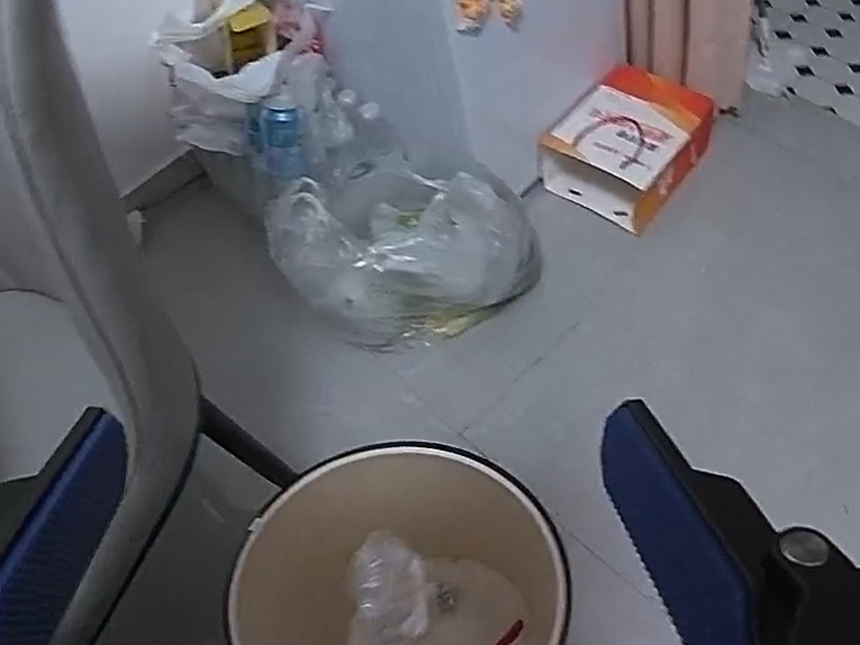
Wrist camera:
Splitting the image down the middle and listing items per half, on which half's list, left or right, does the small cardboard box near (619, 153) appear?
right
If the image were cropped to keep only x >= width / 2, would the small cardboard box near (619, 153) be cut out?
no
